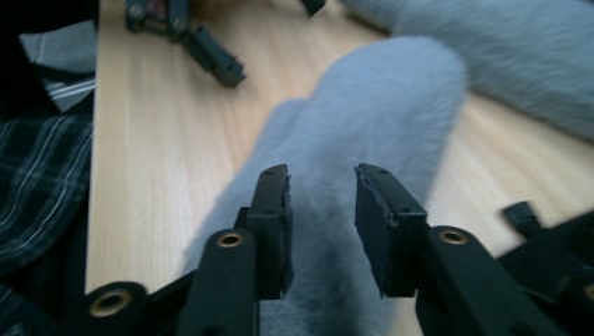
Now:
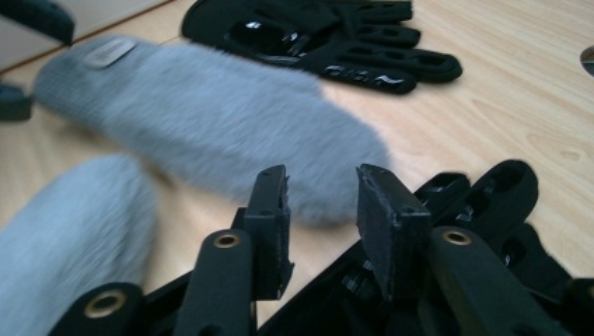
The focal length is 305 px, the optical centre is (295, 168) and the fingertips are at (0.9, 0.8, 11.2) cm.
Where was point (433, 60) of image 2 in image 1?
out of view
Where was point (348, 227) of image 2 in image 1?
out of view
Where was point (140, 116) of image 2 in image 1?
[449, 10]
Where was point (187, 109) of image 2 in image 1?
[500, 11]
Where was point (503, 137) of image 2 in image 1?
out of view
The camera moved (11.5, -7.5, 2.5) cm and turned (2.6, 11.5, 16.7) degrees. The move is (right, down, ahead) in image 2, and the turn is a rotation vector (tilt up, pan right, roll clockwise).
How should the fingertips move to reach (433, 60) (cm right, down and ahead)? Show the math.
Same point in image 1: out of view, so can't triangulate
Depth ≈ 21.2 cm
Right of the camera = (x - centre x) * depth / focal length = (433 - 295) * 21.2 / 305 = 9.6 cm
Down from the camera = (y - centre y) * depth / focal length = (60 - 168) * 21.2 / 305 = -7.5 cm
From the fingertips = (right, down, depth) - fingertips = (9.6, -7.5, 21.2) - (0.9, 0.8, 11.2) = (8.7, -8.3, 10.0) cm
Would closing now pinch that exact spot? no
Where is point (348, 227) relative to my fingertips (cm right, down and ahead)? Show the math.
Same point in image 1: out of view, so can't triangulate
Depth ≈ 16.4 cm
Right of the camera = (x - centre x) * depth / focal length = (348 - 295) * 16.4 / 305 = 2.8 cm
Down from the camera = (y - centre y) * depth / focal length = (227 - 168) * 16.4 / 305 = 3.2 cm
From the fingertips = (right, down, depth) - fingertips = (2.8, 3.2, 16.4) - (0.9, 0.8, 11.2) = (1.9, 2.4, 5.2) cm
Would closing now pinch that exact spot? no
